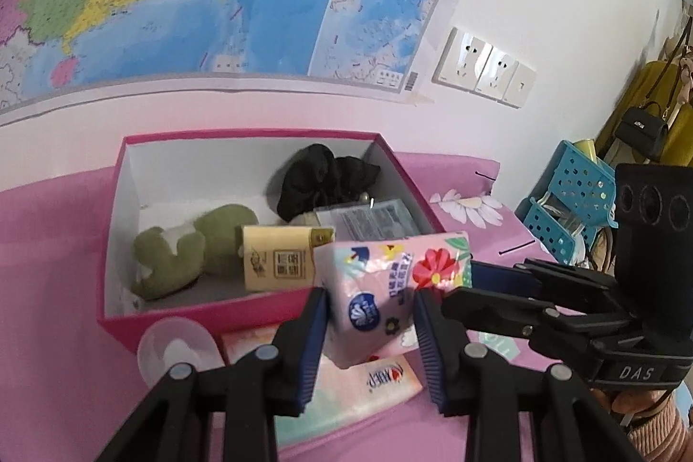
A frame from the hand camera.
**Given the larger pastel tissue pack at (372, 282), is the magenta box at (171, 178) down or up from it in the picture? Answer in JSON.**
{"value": "up"}

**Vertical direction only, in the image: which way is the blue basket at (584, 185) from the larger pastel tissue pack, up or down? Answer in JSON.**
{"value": "up"}

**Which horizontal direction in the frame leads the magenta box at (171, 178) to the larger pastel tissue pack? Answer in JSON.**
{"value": "right"}

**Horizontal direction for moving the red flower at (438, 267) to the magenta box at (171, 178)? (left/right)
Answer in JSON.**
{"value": "left"}

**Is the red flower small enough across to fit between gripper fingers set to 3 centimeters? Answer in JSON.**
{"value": true}

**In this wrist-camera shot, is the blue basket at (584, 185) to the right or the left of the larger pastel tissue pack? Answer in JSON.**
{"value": "right"}

